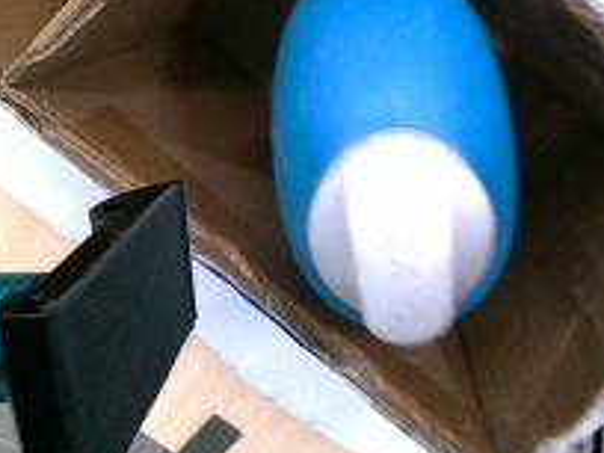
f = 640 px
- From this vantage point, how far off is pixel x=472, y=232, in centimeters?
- That's 12.2 centimeters.
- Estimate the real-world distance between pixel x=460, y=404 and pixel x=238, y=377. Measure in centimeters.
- roughly 20.1 centimeters
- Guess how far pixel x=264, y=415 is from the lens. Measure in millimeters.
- It's about 370 millimeters away.
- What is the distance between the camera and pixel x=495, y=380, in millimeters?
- Its depth is about 193 millimeters.
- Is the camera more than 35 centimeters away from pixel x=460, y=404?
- no
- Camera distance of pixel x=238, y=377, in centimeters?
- I'd say 36.4 centimeters.
